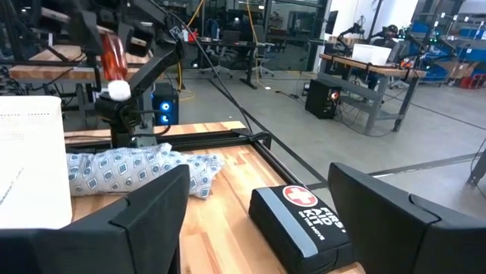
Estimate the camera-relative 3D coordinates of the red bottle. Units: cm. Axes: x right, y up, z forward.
(-20.1, 12.1, 38.5)
